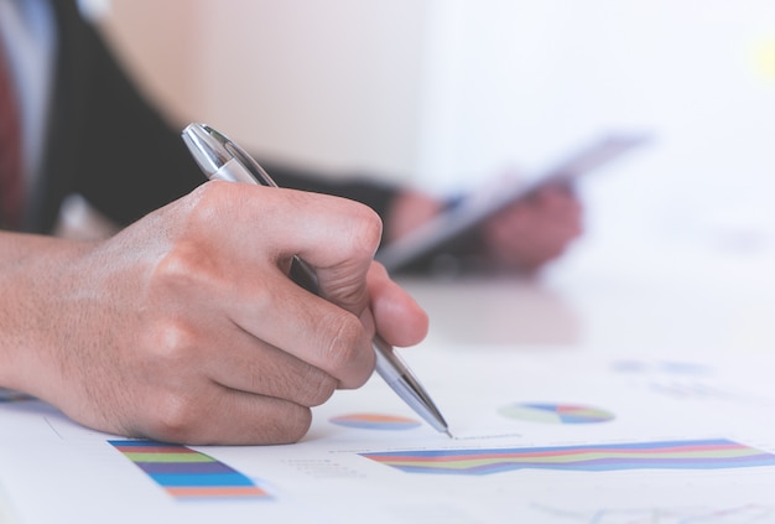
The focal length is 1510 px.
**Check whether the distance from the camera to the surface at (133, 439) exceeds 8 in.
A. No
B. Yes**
B

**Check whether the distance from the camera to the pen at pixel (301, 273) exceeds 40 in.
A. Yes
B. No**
B

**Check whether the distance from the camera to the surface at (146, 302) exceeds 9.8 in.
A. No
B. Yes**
B

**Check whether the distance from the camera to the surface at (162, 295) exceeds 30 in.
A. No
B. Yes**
A

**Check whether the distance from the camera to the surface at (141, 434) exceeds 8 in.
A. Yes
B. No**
A

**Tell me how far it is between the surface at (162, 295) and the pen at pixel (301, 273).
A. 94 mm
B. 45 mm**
B

